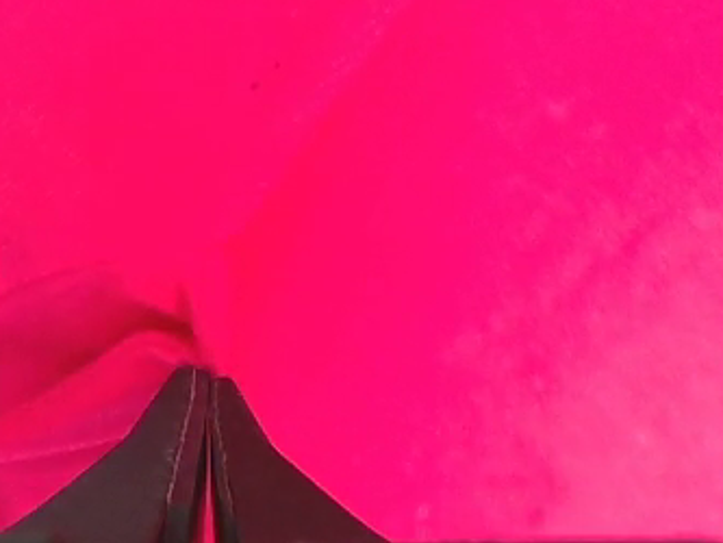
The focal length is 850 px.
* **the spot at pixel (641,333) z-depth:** 17.9 cm
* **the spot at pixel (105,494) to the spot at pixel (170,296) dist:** 7.6 cm
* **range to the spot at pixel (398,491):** 18.8 cm
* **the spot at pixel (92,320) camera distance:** 15.7 cm
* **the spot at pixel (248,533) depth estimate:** 7.7 cm
